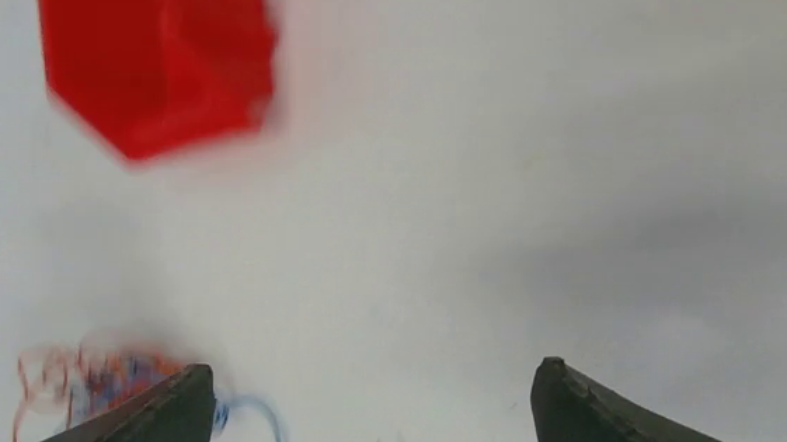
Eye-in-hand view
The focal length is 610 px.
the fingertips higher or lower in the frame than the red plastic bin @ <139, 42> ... lower
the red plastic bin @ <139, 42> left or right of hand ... left
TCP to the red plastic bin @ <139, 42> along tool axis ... 31.2 cm
